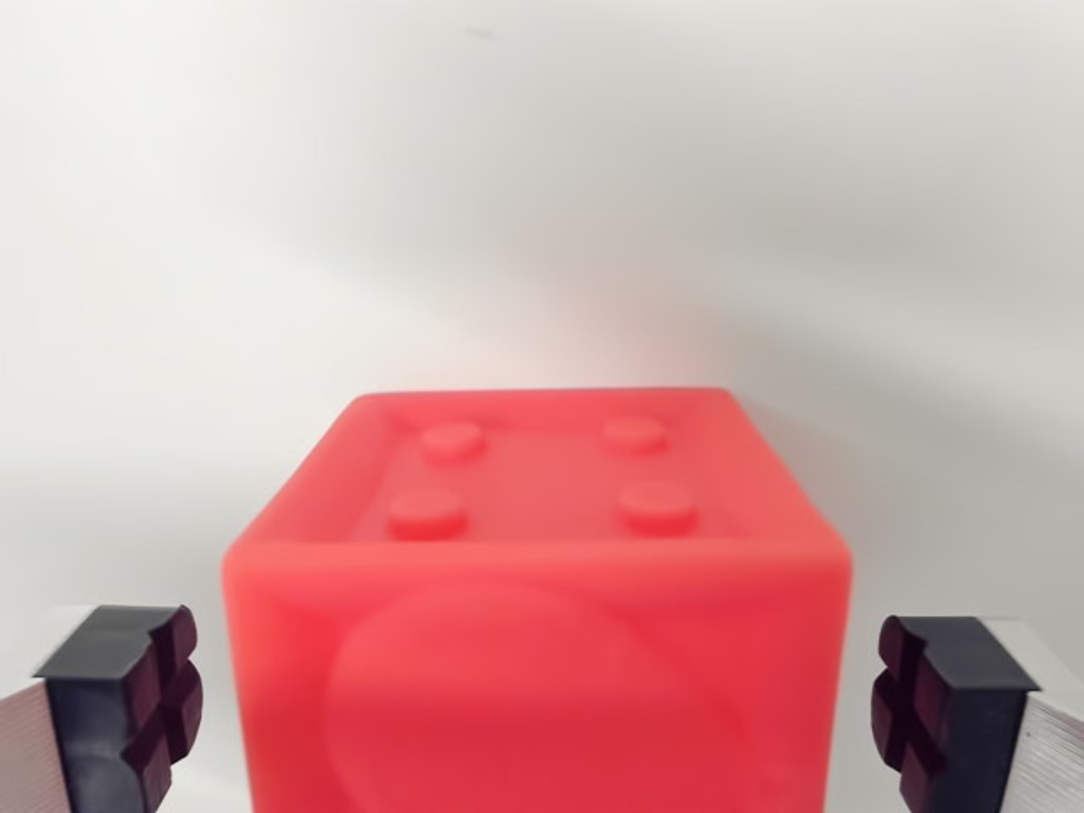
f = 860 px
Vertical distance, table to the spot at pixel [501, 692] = 5.0 cm
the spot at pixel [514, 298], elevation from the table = 0.0 cm
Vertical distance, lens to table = 11.6 cm
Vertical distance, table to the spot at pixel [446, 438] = 2.3 cm
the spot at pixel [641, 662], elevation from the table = 5.0 cm
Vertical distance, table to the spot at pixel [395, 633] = 5.0 cm
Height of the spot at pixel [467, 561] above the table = 4.9 cm
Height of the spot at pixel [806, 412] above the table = 0.0 cm
